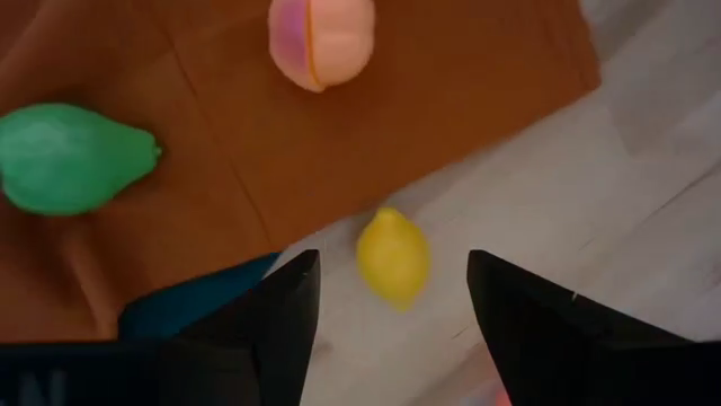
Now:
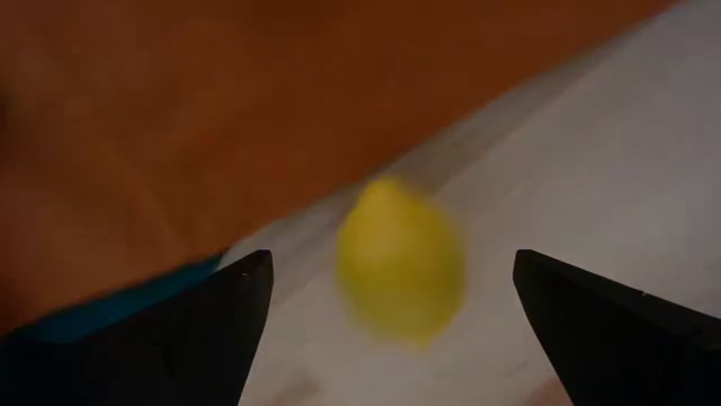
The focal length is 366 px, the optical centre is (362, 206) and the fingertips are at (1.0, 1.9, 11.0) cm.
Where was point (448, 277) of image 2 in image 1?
[420, 267]
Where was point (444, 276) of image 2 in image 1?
[418, 266]
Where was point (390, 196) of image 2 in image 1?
[392, 215]
